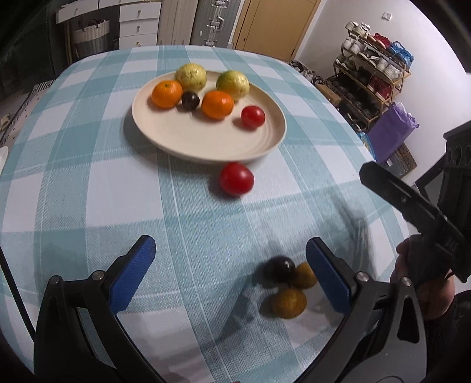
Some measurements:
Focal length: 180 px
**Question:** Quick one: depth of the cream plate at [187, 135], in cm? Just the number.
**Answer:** 21.9

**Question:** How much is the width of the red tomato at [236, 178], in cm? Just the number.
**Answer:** 3.4

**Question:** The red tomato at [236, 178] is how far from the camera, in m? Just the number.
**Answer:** 0.172

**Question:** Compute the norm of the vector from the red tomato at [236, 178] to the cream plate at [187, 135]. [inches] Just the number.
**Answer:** 3.8

